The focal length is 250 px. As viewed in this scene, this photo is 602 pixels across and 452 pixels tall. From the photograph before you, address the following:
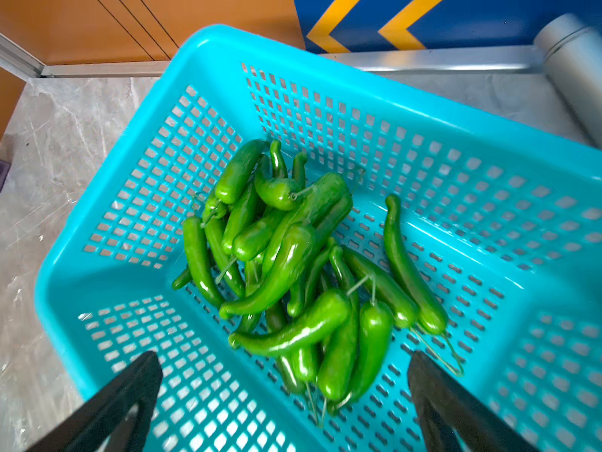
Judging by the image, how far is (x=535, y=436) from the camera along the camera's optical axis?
0.480ft

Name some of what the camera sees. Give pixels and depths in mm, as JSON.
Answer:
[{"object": "teal perforated basket", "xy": [105, 196], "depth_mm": 202}]

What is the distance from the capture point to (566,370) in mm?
151

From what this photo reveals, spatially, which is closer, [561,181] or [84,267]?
[561,181]

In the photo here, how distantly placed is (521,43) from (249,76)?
0.260 meters

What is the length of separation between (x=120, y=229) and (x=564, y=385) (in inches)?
12.87

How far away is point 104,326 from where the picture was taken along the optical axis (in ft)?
0.647

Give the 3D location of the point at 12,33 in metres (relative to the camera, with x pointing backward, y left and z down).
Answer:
(-0.421, 0.535, -0.332)

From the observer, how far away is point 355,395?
0.636 ft

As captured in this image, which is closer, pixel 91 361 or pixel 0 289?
pixel 91 361

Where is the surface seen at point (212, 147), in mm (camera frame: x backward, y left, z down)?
(-253, 92, -76)

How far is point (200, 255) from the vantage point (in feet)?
0.776

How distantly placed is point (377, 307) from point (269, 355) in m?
0.083

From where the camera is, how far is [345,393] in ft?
0.632

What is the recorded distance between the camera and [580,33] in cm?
20.3

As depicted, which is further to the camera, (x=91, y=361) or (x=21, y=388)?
(x=21, y=388)

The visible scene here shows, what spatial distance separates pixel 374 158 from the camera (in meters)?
0.194

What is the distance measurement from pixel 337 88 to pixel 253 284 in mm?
148
